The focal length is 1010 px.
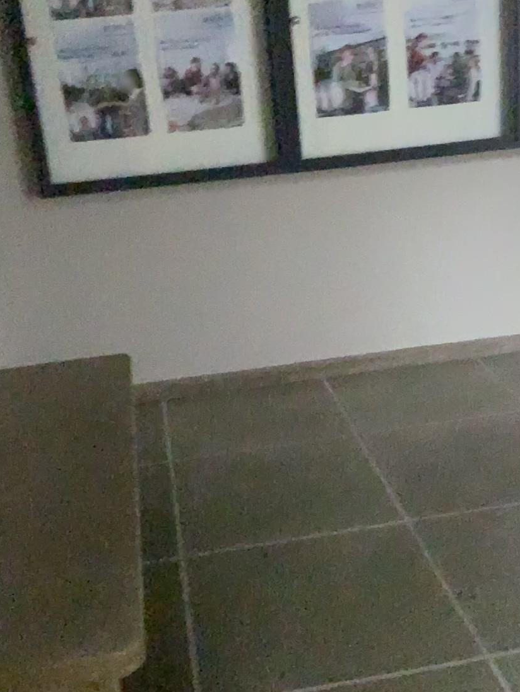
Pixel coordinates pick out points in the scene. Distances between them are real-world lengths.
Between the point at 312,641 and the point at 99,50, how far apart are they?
2.37 metres

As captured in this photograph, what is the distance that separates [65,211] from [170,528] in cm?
146

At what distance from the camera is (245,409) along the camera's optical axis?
13.1 feet

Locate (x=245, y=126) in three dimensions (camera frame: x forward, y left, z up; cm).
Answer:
(393, 5, 85)

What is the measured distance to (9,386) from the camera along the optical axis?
3129 mm

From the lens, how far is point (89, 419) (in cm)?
279

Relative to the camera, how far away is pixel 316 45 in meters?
3.89

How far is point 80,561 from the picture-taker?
2.04m

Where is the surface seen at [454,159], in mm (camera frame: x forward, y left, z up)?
(4099, -794, 764)

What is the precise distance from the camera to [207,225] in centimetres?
405

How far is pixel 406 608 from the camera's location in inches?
100

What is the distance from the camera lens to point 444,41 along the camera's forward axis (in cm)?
396

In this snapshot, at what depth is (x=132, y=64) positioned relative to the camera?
382 centimetres

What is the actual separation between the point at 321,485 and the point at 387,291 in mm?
1225

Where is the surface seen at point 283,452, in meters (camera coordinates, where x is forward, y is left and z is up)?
(3.56, -0.08, -0.38)
